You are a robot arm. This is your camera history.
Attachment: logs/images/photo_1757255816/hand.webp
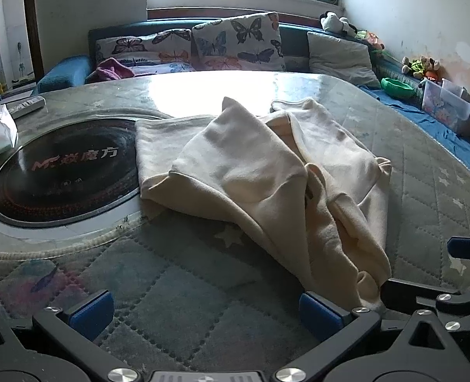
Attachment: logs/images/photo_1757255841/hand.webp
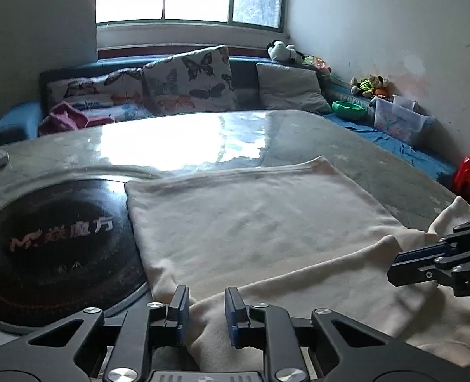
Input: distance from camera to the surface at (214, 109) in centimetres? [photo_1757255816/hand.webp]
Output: approx. 44.0 cm
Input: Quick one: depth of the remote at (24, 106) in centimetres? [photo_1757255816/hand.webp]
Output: approx. 42.5 cm
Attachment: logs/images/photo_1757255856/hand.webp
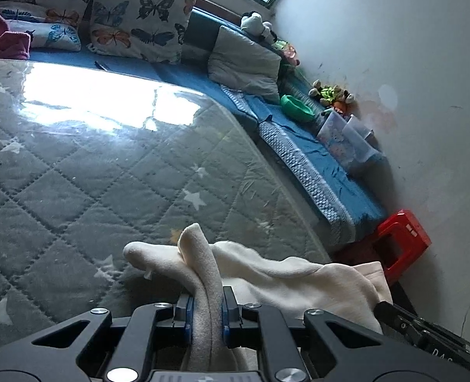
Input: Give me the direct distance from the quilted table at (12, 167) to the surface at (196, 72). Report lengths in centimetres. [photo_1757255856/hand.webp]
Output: approx. 175.0 cm
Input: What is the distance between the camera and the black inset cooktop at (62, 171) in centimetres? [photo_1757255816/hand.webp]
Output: approx. 29.2 cm
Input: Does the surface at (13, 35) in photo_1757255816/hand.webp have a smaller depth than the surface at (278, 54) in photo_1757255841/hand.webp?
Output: no
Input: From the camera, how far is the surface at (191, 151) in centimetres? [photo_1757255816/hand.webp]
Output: approx. 27.8 cm
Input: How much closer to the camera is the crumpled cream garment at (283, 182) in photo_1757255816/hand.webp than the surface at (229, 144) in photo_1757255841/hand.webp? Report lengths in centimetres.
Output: 27.3 cm
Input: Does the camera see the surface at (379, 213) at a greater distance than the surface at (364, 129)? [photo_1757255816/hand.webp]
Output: no
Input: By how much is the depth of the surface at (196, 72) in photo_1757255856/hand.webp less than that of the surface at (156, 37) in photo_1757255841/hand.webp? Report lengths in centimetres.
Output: 53.3 cm
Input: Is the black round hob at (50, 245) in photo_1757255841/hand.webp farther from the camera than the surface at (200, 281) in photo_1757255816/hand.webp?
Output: yes
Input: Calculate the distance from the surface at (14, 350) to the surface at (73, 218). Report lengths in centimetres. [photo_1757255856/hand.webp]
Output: approx. 16.9 cm
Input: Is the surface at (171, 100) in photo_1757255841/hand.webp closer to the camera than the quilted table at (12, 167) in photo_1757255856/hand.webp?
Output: no
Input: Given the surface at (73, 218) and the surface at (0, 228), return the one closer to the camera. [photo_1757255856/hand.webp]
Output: the surface at (0, 228)
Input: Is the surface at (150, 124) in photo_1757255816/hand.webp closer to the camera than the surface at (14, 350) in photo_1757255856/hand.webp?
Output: no
